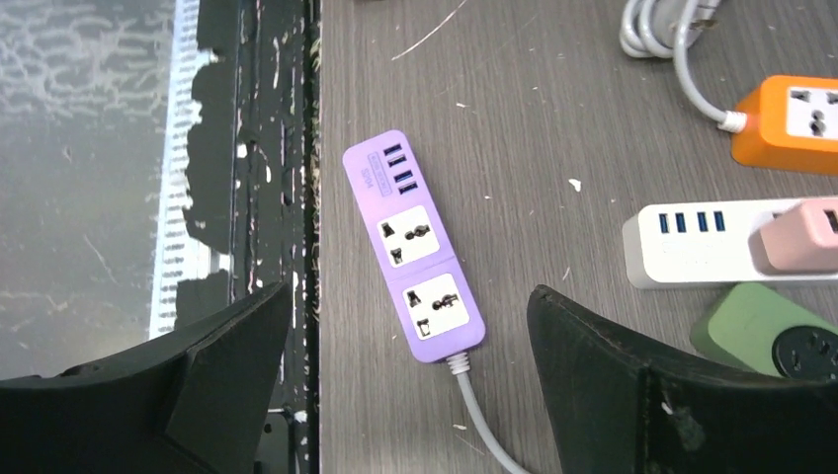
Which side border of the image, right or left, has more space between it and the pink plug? left
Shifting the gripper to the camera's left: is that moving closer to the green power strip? no
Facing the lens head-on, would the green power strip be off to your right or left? left
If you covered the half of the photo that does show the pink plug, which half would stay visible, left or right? left
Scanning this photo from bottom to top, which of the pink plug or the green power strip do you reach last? the pink plug
